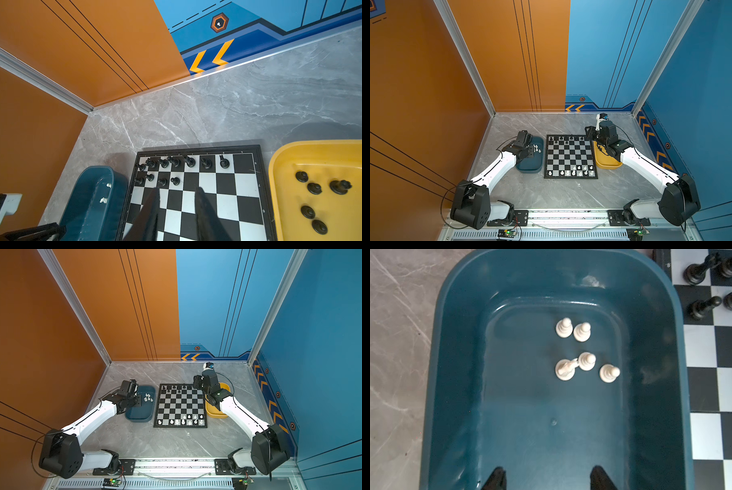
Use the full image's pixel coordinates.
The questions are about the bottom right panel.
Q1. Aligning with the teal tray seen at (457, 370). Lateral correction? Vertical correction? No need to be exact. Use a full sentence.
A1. To face the teal tray seen at (457, 370) head-on, the hand should translate 7 centimetres to the left and 1 centimetre up.

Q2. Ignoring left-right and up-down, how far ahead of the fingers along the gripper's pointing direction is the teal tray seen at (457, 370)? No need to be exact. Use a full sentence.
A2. Only counting the approach direction, the teal tray seen at (457, 370) is forward of the fingertip plane by 8 centimetres.

